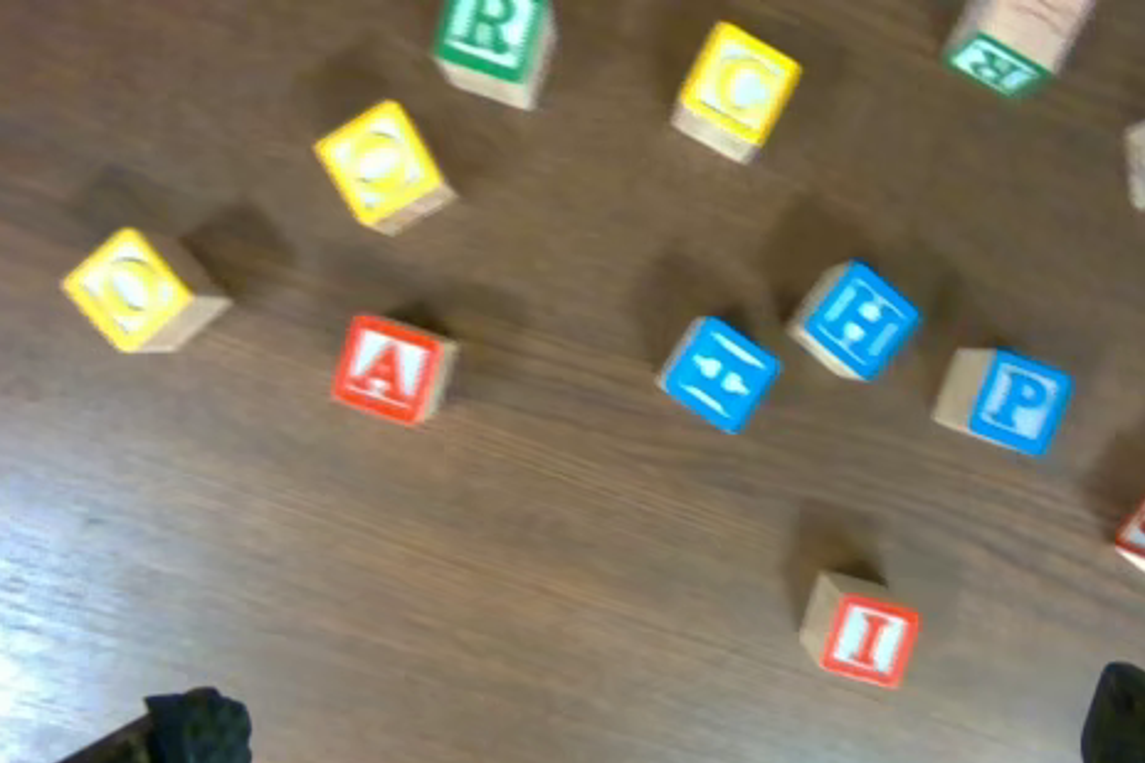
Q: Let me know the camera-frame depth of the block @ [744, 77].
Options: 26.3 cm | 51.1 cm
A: 26.3 cm
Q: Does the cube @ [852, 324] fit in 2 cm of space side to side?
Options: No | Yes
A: No
